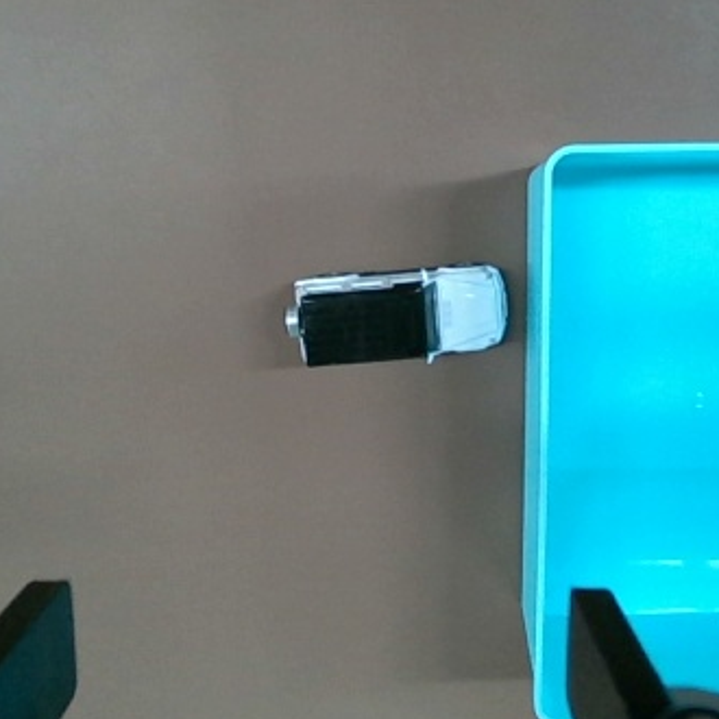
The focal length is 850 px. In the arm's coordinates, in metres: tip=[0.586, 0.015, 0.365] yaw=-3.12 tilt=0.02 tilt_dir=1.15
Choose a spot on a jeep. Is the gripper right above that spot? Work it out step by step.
Jeep: at (395, 321)
Going straight down, the gripper lands at: (365, 323)
Offset right in the image ≈ 0.017 m
Offset up in the image ≈ 0.001 m
Image right, in the arm's axes = (cos(yaw), sin(yaw)) = (cos(-3.12), sin(-3.12)) = (-1.000, -0.022)
Image up, in the arm's axes = (-sin(yaw), cos(yaw)) = (0.022, -1.000)
Move = offset right × image right + offset up × image up = 0.017 × (-1.000, -0.022) + 0.001 × (0.022, -1.000) = (-0.017, -0.001) m
Target = tip + move = (0.586, 0.015) + (-0.017, -0.001) = (0.569, 0.014) m
Distance to move = √((-0.017)² + (-0.001)²) = 0.017 m
Lined up (within 0.02 m)? 0.017 < 0.02, so yes
